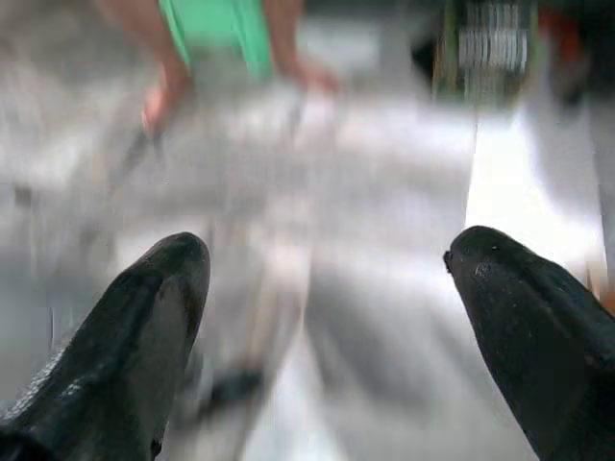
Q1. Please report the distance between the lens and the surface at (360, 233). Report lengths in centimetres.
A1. Approximately 86.5 centimetres

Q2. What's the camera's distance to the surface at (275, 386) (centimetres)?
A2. Approximately 71.3 centimetres

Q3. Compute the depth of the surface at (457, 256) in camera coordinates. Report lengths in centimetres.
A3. Approximately 10.0 centimetres

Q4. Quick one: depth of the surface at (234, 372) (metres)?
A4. Approximately 0.734 metres

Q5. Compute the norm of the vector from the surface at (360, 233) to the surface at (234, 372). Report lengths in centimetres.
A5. Approximately 38.6 centimetres

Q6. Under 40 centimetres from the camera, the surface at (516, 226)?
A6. Nope

